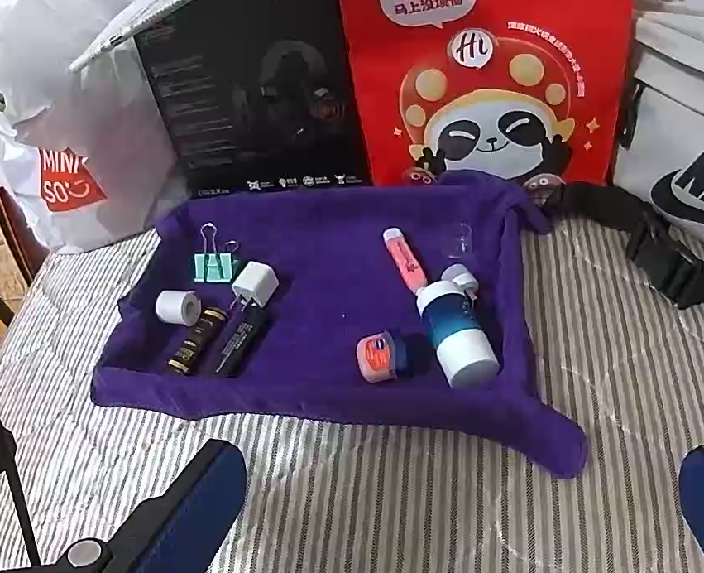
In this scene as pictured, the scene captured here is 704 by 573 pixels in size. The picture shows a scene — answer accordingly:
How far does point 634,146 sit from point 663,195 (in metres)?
0.051

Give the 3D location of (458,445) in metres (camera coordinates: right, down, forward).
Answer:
(0.067, 0.104, 0.316)

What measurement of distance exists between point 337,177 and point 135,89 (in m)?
0.239

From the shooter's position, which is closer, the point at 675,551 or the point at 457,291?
the point at 675,551

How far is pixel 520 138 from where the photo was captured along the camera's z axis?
413mm

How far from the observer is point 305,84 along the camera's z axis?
0.436m

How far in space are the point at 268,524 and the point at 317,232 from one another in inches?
10.48

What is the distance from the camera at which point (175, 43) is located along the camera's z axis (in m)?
0.420

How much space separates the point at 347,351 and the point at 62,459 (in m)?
0.277

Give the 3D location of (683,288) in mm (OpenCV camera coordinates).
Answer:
(252, 0, 331)

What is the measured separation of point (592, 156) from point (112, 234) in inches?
20.32

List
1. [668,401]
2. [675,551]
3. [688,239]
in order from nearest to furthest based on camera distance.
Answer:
[675,551]
[668,401]
[688,239]

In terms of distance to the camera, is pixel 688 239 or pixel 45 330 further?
pixel 45 330

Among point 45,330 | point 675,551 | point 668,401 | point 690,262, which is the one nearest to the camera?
point 675,551

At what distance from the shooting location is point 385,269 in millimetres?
430

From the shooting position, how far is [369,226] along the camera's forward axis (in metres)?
0.463

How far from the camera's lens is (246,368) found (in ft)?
1.292

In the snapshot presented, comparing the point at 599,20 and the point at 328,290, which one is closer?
the point at 599,20

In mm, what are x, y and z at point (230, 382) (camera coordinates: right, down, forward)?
(-87, 66, 349)

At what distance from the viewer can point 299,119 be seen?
0.466 m

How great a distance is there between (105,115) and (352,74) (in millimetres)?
247

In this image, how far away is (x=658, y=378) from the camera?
0.309 meters

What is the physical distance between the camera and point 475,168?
1.447ft
